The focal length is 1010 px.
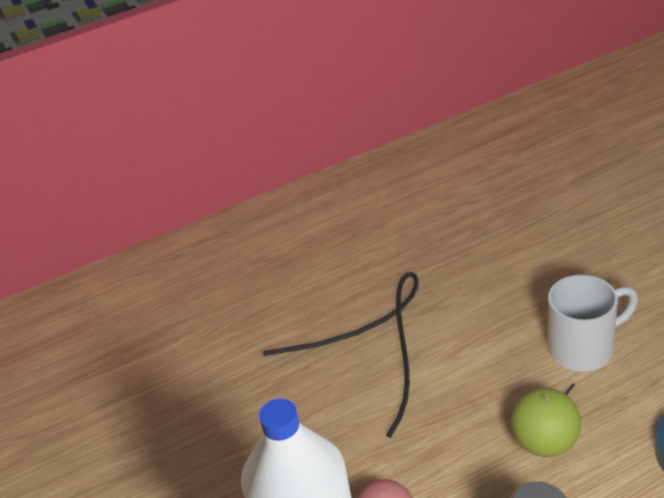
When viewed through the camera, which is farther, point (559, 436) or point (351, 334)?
point (351, 334)

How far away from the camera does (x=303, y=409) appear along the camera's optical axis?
1200mm

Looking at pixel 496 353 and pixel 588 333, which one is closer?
pixel 588 333

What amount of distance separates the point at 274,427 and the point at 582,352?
1.675 feet

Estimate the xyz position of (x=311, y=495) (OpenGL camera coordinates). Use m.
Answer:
(-0.016, -0.198, -0.810)

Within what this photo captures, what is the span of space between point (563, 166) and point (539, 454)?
1.792 feet

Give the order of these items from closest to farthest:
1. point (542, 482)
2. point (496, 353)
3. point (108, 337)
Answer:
point (542, 482) < point (496, 353) < point (108, 337)

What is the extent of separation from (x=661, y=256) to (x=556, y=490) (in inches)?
19.99

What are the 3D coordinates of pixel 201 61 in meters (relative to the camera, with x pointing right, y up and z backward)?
(-0.176, 0.253, -1.360)

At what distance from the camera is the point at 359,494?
1034 mm

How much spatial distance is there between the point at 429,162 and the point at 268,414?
81.5 cm

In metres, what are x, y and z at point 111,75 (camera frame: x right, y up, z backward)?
(-0.287, 0.225, -1.312)

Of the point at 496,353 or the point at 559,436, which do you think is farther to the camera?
the point at 496,353

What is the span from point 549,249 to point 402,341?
0.840 feet

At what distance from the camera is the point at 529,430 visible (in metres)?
1.068

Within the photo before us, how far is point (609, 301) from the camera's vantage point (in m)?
1.184

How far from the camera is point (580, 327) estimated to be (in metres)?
1.143

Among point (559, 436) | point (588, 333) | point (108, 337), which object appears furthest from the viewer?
point (108, 337)

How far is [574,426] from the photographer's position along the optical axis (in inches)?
42.10

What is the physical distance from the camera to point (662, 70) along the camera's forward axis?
1.647m

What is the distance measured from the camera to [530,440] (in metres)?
1.071

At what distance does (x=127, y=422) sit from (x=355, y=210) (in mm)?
463

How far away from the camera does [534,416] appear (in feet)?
3.503
